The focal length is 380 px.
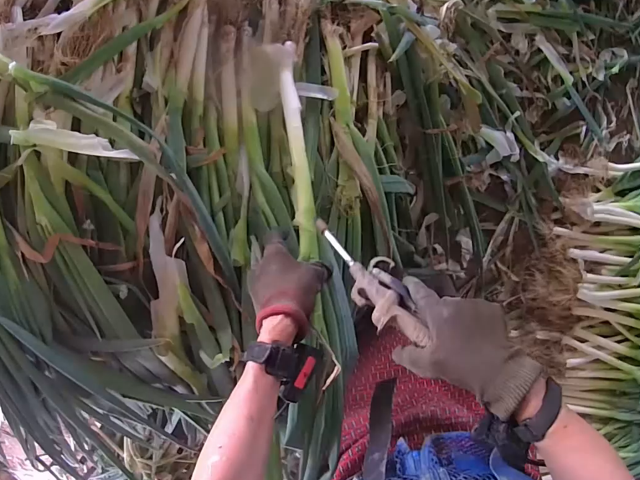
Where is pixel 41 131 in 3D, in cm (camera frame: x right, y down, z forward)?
(-35.1, -15.8, 39.0)

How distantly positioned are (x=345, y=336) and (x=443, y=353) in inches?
7.75

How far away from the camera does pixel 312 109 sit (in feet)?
2.020

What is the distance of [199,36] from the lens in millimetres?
548

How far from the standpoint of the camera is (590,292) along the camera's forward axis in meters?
0.964

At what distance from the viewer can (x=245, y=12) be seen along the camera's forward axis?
613 millimetres

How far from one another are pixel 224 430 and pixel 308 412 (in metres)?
0.177

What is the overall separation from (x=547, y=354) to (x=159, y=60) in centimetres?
125.1

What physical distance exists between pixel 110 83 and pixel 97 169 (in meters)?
0.136

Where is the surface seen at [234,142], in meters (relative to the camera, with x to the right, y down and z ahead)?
(-0.137, -0.165, 0.613)

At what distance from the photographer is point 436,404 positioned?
0.497 m

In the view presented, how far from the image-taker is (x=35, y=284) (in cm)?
47.2

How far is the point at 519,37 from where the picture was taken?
0.929 metres

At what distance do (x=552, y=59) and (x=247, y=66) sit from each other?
0.932 metres

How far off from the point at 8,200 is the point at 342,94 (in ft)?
1.886

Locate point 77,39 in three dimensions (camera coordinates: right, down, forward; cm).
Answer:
(-32.0, -30.3, 41.1)

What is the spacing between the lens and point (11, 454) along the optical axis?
157.5cm

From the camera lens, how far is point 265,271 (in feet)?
1.479
